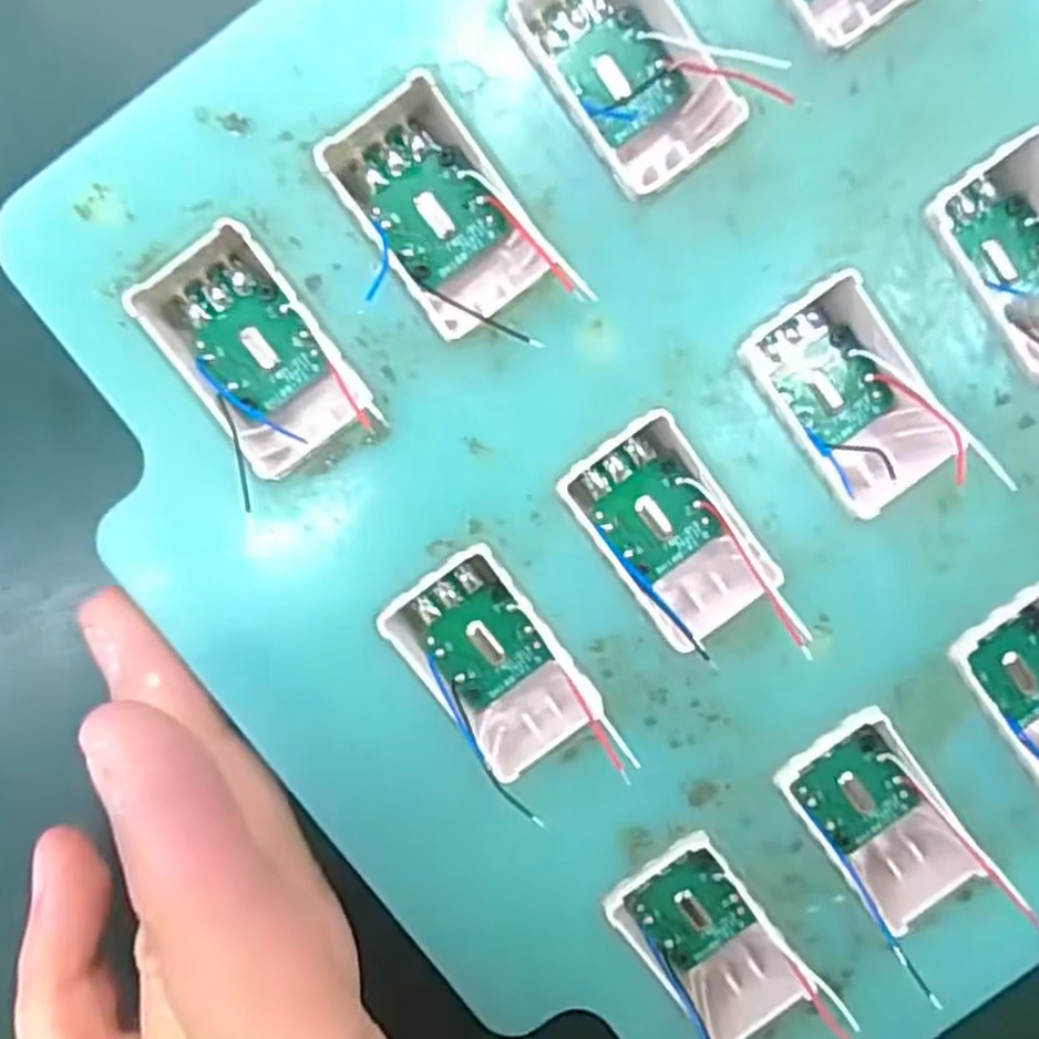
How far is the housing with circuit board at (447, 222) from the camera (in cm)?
12.0
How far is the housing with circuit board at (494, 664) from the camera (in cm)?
12.8
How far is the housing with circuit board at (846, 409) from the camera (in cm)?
12.6
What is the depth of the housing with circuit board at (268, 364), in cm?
12.1
